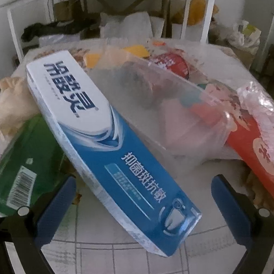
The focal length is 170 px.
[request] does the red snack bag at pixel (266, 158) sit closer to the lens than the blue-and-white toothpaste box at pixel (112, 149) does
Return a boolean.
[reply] False
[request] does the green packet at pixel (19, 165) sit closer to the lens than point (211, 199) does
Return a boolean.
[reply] True
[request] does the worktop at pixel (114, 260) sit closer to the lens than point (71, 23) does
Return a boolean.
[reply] True
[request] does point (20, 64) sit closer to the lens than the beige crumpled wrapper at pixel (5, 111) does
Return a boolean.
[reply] False
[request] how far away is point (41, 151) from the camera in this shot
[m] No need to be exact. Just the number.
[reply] 0.12
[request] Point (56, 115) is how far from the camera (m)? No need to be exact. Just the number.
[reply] 0.11
